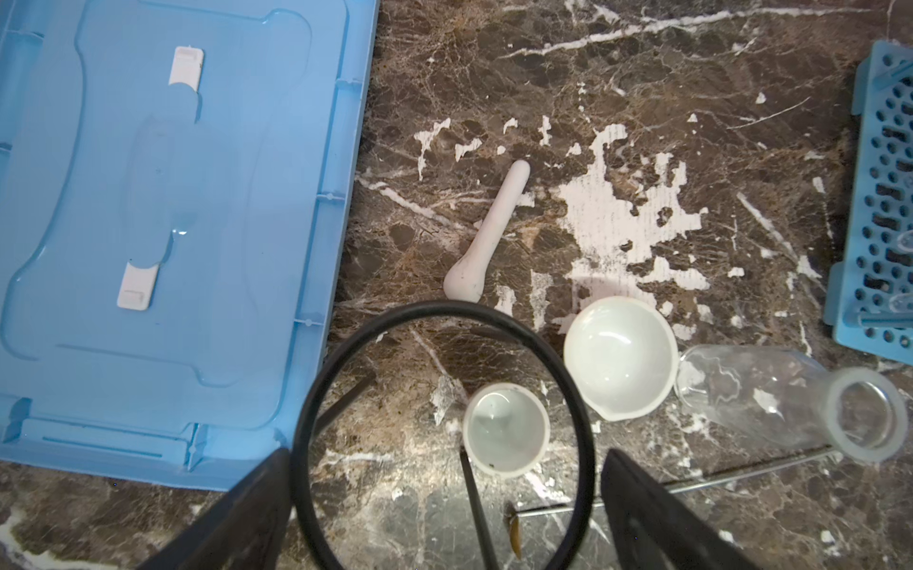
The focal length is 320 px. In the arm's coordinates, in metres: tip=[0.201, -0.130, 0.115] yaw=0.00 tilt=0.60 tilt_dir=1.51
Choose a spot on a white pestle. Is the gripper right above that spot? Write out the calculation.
White pestle: at (489, 232)
Going straight down, the gripper lands at: (435, 395)
Offset right in the picture ~ 0.033 m
Offset up in the picture ~ 0.094 m
Picture right, in the arm's axes = (cos(yaw), sin(yaw)) = (cos(0.00), sin(0.00)) = (1.000, 0.000)
Picture up, in the arm's axes = (-sin(yaw), cos(yaw)) = (0.000, 1.000)
Move = offset right * picture right + offset up * picture up = 0.033 * (1.000, 0.000) + 0.094 * (0.000, 1.000) = (0.033, 0.094) m
Goal = tip + move = (0.201, -0.130) + (0.033, 0.094) = (0.234, -0.036) m
Distance to move = sqrt(0.033**2 + 0.094**2) = 0.100 m
Lined up (within 0.02 m)? 0.100 >= 0.02, so no
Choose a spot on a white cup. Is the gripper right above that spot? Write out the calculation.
White cup: at (507, 429)
Going straight down, the gripper lands at: (435, 395)
Offset right in the picture ~ 0.038 m
Offset up in the picture ~ -0.012 m
Picture right, in the arm's axes = (cos(yaw), sin(yaw)) = (cos(0.00), sin(0.00)) = (1.000, 0.000)
Picture up, in the arm's axes = (-sin(yaw), cos(yaw)) = (0.000, 1.000)
Move = offset right * picture right + offset up * picture up = 0.038 * (1.000, 0.000) + (-0.012) * (0.000, 1.000) = (0.038, -0.012) m
Goal = tip + move = (0.201, -0.130) + (0.038, -0.012) = (0.239, -0.142) m
Distance to move = sqrt(0.038**2 + (-0.012)**2) = 0.040 m
Lined up (within 0.02 m)? 0.040 >= 0.02, so no
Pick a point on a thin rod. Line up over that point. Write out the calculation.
Thin rod: at (741, 474)
Going straight down, the gripper lands at: (435, 395)
Offset right in the picture ~ 0.192 m
Offset up in the picture ~ -0.047 m
Picture right, in the arm's axes = (cos(yaw), sin(yaw)) = (cos(0.00), sin(0.00)) = (1.000, 0.000)
Picture up, in the arm's axes = (-sin(yaw), cos(yaw)) = (0.000, 1.000)
Move = offset right * picture right + offset up * picture up = 0.192 * (1.000, 0.000) + (-0.047) * (0.000, 1.000) = (0.192, -0.047) m
Goal = tip + move = (0.201, -0.130) + (0.192, -0.047) = (0.393, -0.177) m
Distance to move = sqrt(0.192**2 + (-0.047)**2) = 0.198 m
Lined up to begin with (within 0.02 m)? 0.198 >= 0.02, so no
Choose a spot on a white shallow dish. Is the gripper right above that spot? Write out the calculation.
White shallow dish: at (619, 357)
Going straight down, the gripper lands at: (435, 395)
Offset right in the picture ~ 0.110 m
Offset up in the picture ~ 0.022 m
Picture right, in the arm's axes = (cos(yaw), sin(yaw)) = (cos(0.00), sin(0.00)) = (1.000, 0.000)
Picture up, in the arm's axes = (-sin(yaw), cos(yaw)) = (0.000, 1.000)
Move = offset right * picture right + offset up * picture up = 0.110 * (1.000, 0.000) + 0.022 * (0.000, 1.000) = (0.110, 0.022) m
Goal = tip + move = (0.201, -0.130) + (0.110, 0.022) = (0.311, -0.108) m
Distance to move = sqrt(0.110**2 + 0.022**2) = 0.112 m
Lined up (within 0.02 m)? 0.112 >= 0.02, so no
